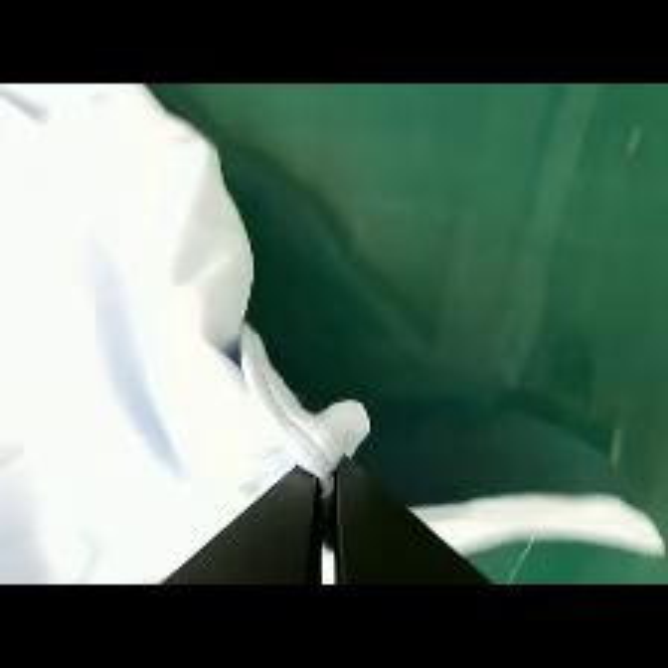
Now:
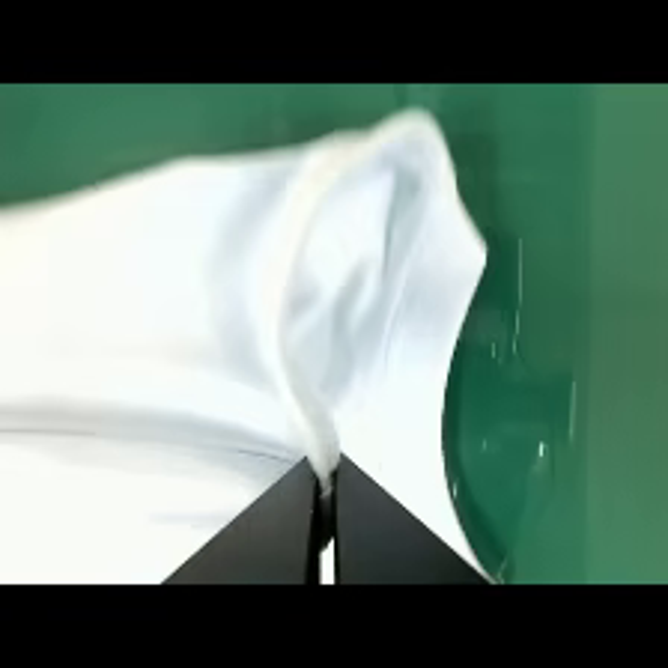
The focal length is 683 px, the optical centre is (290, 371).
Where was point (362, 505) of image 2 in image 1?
on the gripper
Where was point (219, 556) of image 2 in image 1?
on the gripper
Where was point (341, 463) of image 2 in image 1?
on the gripper
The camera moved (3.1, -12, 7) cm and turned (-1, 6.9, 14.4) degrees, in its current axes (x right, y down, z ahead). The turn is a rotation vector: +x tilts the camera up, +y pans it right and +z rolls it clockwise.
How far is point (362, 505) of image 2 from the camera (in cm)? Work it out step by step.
In image 1: it moves with the camera, so can't triangulate
Depth ≈ 13.3 cm
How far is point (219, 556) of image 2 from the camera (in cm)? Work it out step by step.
In image 1: it moves with the camera, so can't triangulate
Depth ≈ 11.2 cm
